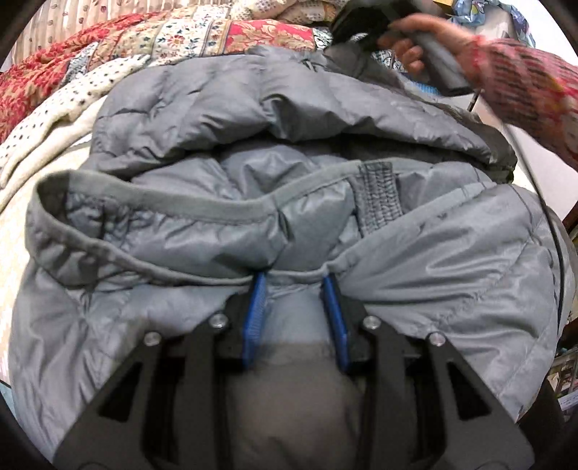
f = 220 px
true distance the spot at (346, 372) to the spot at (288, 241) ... 6.1 centimetres.
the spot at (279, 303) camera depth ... 10.1 centimetres.
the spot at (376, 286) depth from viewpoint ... 10.2 centimetres.
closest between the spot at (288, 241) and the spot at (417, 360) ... The spot at (417, 360).
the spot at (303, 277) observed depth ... 10.8 centimetres.
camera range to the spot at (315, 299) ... 10.4 centimetres.
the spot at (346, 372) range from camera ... 6.4 centimetres.
